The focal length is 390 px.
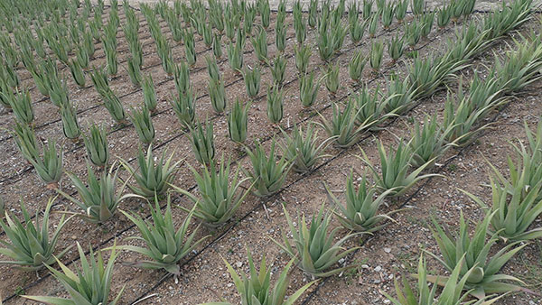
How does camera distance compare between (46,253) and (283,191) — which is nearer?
(46,253)

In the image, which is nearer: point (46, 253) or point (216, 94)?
point (46, 253)

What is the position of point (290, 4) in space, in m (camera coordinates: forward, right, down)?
(6.64, 0.33, -2.49)

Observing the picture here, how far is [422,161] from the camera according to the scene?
2.47 metres

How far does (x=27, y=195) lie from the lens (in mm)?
2662

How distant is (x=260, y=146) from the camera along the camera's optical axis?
7.36 ft

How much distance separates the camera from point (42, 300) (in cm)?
165

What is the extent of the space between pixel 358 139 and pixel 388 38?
2.30 meters

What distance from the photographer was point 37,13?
6449 mm

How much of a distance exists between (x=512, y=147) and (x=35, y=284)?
305 cm

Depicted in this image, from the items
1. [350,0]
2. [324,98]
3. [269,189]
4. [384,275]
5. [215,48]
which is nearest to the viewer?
[384,275]

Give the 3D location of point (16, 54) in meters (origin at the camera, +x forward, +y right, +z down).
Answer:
(4.38, -2.83, -1.09)

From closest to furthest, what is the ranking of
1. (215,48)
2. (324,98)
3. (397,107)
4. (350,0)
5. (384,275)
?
(384,275) → (397,107) → (324,98) → (215,48) → (350,0)

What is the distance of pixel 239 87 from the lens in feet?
12.9

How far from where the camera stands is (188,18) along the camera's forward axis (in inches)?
215

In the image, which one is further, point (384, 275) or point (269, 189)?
point (269, 189)

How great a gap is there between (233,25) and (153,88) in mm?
2000

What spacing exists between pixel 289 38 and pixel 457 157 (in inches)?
117

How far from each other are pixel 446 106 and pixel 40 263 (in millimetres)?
2584

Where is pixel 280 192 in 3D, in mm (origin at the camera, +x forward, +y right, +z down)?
(2537, 61, 259)

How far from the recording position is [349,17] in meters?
4.73

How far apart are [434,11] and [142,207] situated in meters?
3.64

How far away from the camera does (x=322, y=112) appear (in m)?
3.41
